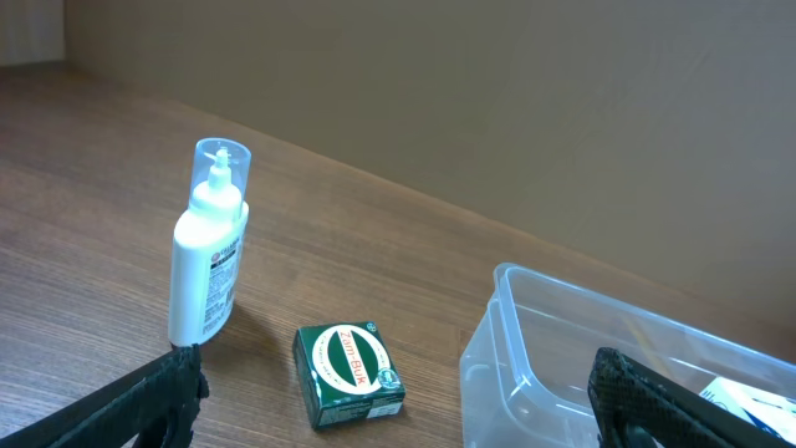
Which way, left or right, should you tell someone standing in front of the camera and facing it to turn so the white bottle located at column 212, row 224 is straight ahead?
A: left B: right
B: right
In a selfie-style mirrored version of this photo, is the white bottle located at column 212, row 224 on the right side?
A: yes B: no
A: yes
